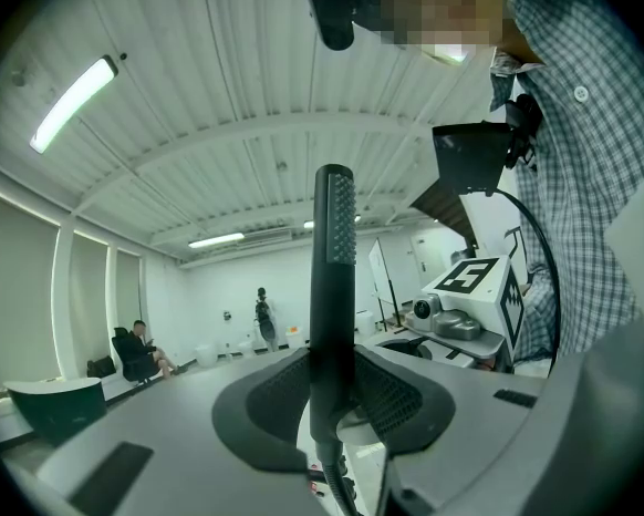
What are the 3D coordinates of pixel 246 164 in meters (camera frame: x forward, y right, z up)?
(1.948, -0.994, 1.232)

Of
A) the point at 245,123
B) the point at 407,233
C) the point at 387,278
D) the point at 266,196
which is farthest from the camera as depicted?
the point at 407,233

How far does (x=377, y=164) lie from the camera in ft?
8.135

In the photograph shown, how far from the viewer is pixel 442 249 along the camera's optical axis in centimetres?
509.0

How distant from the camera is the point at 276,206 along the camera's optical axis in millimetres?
3046

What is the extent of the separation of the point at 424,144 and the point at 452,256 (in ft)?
9.036

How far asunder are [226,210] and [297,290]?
2.502 meters

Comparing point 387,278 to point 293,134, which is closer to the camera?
point 293,134

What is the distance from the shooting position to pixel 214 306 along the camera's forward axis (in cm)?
385.9

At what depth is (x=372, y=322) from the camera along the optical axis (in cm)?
385.1

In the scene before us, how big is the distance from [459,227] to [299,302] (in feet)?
15.068

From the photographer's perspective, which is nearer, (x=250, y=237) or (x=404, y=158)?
(x=404, y=158)

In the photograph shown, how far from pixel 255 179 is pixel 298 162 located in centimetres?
69.4

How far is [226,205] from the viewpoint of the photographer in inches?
104.54

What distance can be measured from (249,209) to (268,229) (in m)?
0.714

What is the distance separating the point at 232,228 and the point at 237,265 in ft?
3.586

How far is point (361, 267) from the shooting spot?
457.6 centimetres

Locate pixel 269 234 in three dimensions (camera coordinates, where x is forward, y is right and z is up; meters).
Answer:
(3.772, -1.213, 0.554)

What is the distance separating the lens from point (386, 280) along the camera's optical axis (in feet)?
7.090

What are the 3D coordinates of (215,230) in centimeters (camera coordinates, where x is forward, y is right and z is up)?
(328.8, -231.7, 60.1)

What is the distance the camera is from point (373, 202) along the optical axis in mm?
3254

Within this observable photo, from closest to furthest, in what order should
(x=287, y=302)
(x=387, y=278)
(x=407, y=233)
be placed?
(x=387, y=278) → (x=287, y=302) → (x=407, y=233)

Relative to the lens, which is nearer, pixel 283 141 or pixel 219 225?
pixel 283 141
